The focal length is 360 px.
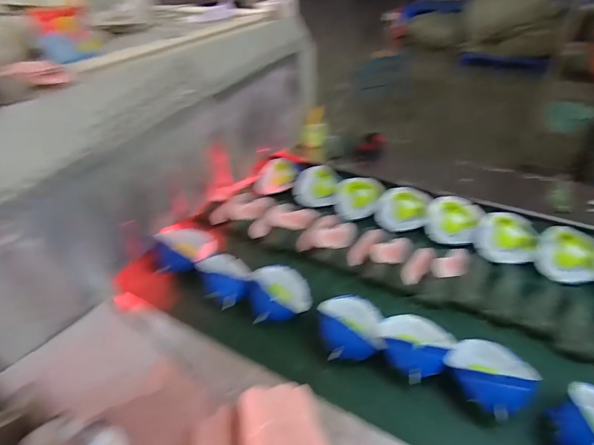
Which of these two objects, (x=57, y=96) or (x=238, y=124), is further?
(x=238, y=124)

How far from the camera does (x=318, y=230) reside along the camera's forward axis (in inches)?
36.80

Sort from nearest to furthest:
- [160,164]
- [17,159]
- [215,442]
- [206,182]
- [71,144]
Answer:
[215,442] < [17,159] < [71,144] < [160,164] < [206,182]

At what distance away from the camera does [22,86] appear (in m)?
0.57

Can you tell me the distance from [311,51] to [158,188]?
824 mm

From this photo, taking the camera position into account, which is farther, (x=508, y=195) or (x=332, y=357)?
(x=508, y=195)

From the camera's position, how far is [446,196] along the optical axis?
1052 mm

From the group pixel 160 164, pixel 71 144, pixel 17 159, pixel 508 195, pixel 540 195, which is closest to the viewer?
pixel 17 159

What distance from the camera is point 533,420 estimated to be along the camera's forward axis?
59.1 cm

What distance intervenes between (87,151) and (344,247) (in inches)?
23.48

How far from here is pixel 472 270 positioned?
848 millimetres

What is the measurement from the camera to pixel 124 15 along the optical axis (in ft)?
3.82

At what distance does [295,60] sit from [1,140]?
3.322 ft

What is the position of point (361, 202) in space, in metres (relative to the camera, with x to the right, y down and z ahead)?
(0.202, -0.062, 1.128)

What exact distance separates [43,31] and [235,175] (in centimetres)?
56.2

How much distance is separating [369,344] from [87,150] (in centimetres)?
66.0

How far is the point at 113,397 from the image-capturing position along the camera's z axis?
0.62m

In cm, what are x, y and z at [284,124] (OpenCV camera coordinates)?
(-4.8, -38.0, 139.0)

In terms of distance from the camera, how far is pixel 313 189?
1.17 m

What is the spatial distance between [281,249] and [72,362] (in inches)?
20.58

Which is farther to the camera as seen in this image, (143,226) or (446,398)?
(143,226)

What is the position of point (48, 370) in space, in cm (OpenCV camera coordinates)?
(-43.1, 25.6, 62.2)

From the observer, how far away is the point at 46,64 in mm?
687
